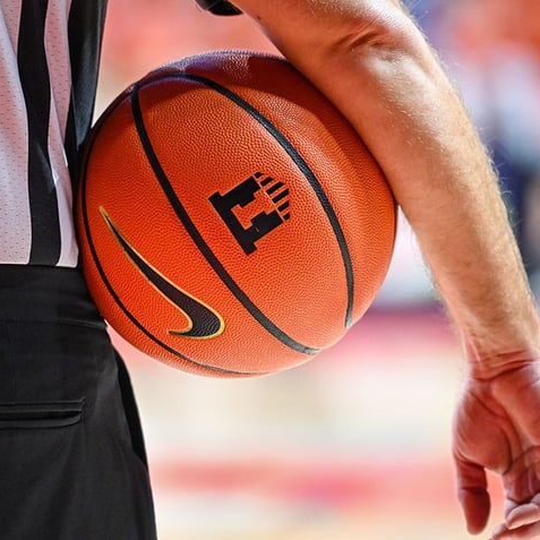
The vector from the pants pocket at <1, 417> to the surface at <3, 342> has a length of 5.3 cm.
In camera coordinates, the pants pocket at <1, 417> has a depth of 112.5 cm.
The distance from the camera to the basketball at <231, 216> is 121.8 cm.
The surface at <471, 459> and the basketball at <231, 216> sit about 32.1 cm from each other.
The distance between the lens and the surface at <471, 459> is 135.8 cm.
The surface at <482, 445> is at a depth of 134.4 cm.
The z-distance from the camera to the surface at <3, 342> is 113.6 cm.
